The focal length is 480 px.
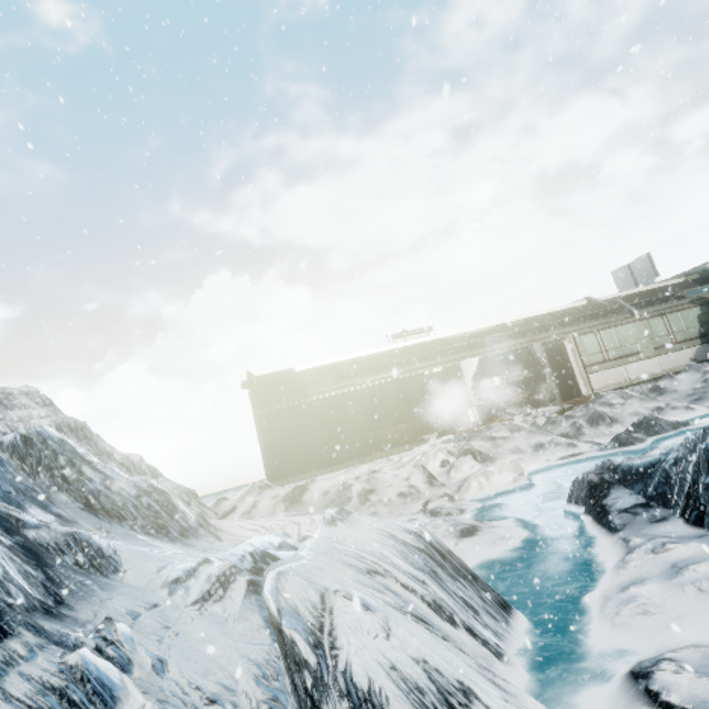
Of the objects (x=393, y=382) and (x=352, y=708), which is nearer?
(x=352, y=708)

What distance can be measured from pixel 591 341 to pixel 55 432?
20.9 m

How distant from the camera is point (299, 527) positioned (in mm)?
11233

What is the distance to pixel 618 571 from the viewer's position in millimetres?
6144

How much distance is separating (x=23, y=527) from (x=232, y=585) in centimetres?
304

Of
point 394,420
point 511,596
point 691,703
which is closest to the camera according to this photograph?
point 691,703

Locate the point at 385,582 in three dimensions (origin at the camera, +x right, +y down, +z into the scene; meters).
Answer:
(0.31, 2.29, 5.11)

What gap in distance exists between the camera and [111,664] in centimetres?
446

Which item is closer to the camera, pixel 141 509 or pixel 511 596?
pixel 511 596

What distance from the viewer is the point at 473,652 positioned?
4.81 meters

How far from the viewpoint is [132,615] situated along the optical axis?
5580 mm

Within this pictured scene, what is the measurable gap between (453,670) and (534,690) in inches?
43.9

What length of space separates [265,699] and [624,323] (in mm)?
22796

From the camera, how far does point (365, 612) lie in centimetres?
436

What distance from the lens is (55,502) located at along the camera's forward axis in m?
7.93

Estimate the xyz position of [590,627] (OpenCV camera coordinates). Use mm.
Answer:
(2450, 2832, 5359)

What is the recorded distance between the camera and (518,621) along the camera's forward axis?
18.6ft

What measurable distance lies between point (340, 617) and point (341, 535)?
1347mm

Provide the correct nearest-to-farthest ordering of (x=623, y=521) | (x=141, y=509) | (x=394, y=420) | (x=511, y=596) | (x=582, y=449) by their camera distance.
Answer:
(x=511, y=596)
(x=623, y=521)
(x=141, y=509)
(x=582, y=449)
(x=394, y=420)

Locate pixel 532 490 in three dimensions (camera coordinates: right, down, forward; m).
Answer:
(4.38, 3.31, 12.38)

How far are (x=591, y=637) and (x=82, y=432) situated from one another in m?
12.3

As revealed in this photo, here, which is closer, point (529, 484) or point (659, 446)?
point (529, 484)

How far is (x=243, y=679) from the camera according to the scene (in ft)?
15.2
